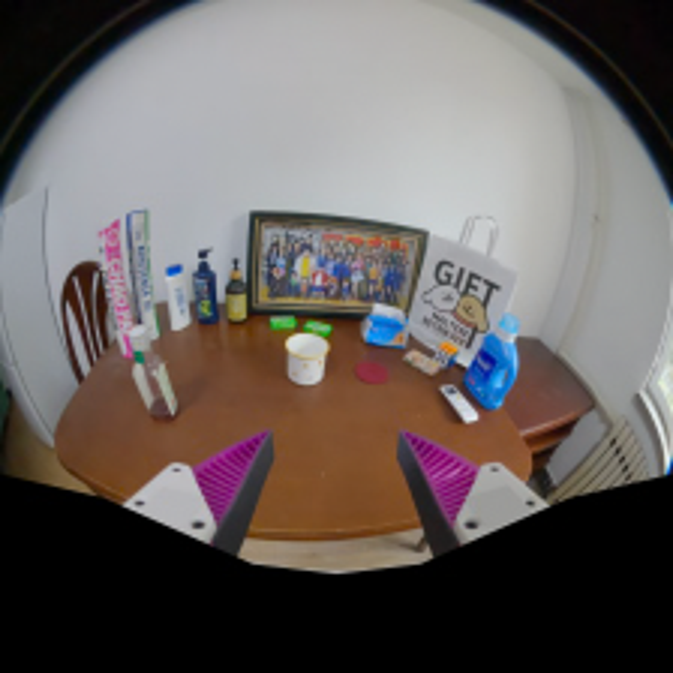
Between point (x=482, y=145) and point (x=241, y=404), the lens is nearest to point (x=241, y=404).
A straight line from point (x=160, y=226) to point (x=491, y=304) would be 111 centimeters long.
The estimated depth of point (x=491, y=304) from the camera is 64 centimeters.
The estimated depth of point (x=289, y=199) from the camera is 76 centimeters.
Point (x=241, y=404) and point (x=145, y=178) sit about 86 centimeters from each other.
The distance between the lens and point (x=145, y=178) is 60 centimeters.
